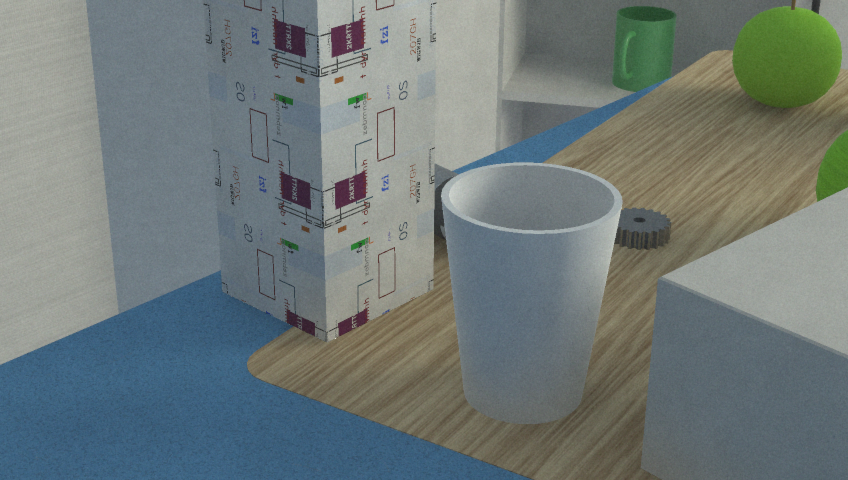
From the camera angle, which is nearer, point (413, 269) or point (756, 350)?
point (756, 350)

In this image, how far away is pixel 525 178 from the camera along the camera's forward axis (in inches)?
21.01

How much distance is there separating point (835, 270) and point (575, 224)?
10.9 cm

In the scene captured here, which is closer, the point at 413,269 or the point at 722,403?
the point at 722,403

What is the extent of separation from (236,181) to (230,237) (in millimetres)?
30

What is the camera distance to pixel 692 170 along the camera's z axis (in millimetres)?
760

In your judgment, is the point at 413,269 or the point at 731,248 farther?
the point at 413,269

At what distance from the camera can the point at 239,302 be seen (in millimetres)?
611

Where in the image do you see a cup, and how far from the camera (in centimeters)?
(528, 283), 48.4 centimeters

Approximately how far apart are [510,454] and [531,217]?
0.099 meters

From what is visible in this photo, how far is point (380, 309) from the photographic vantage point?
596 millimetres

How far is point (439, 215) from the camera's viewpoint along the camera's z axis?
653 millimetres

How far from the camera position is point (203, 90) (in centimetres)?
363.1

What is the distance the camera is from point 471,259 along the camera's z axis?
490 mm

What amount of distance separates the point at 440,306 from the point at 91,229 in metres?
1.367

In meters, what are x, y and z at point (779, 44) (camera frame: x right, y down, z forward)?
(0.222, -0.122, 0.823)

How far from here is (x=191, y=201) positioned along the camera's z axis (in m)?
2.937

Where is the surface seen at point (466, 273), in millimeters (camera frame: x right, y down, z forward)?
(16, 13, 496)
